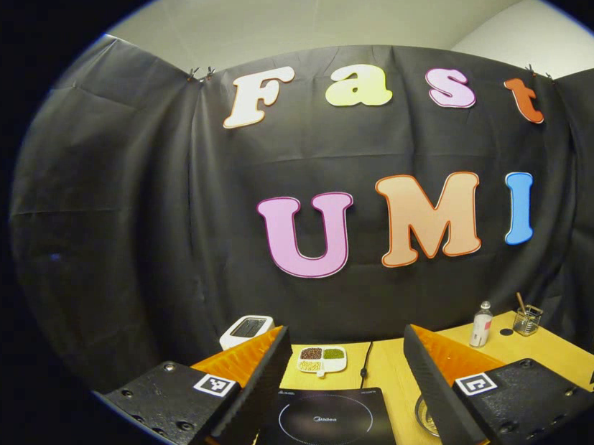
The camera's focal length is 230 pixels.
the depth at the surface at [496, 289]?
21.7 inches
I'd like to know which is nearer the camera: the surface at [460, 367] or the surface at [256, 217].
the surface at [460, 367]
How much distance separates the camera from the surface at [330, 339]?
28.0 inches
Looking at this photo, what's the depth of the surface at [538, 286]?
19.4 inches
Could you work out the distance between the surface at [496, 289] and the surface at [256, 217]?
35.0 inches
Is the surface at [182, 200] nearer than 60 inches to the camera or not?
yes
